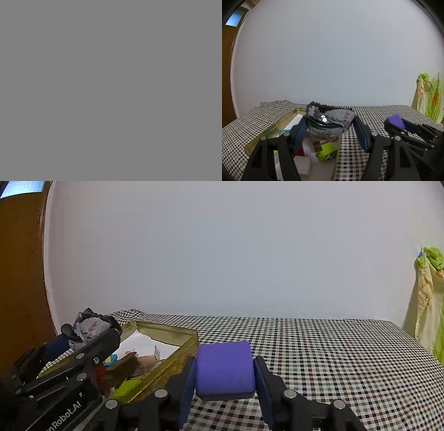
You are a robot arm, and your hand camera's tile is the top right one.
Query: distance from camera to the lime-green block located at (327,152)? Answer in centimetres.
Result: 13.9 centimetres
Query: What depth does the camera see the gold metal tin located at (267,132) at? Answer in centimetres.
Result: 15.9 centimetres
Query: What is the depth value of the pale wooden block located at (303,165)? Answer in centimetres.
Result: 12.2 centimetres
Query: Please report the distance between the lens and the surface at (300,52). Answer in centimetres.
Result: 43.2 centimetres
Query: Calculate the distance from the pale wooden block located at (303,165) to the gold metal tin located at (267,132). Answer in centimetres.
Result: 12.2 centimetres
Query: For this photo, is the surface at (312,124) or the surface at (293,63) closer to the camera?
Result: the surface at (312,124)
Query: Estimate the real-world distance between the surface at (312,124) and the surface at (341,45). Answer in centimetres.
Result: 45.1 centimetres
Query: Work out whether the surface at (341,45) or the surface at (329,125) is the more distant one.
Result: the surface at (341,45)
